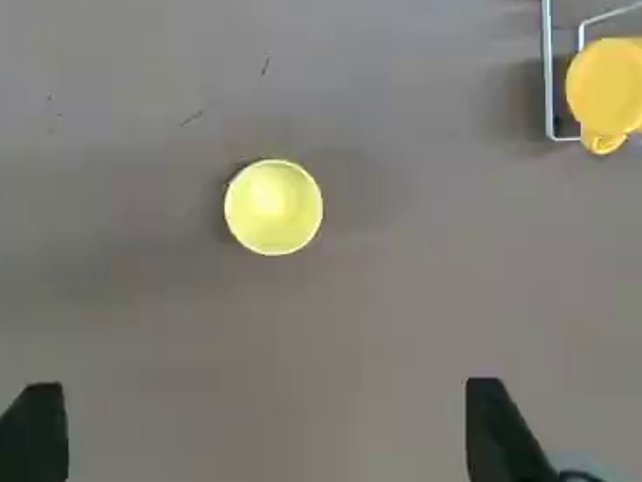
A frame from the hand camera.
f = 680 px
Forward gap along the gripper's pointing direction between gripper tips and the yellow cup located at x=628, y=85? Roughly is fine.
Around 30 centimetres to go.

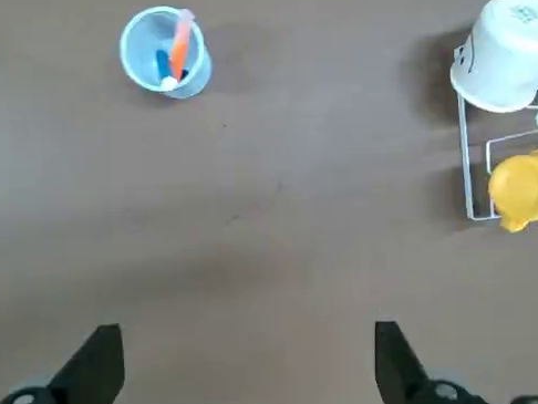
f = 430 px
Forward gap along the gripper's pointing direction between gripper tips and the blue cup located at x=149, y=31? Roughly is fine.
Around 35 centimetres to go.

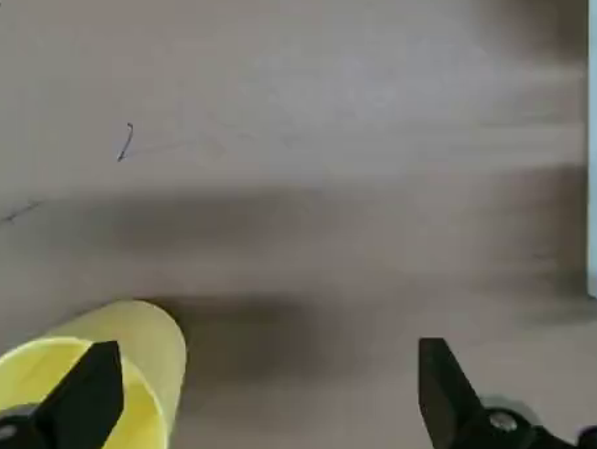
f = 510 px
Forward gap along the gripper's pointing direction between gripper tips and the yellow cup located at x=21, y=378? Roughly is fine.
Around 5 centimetres to go.

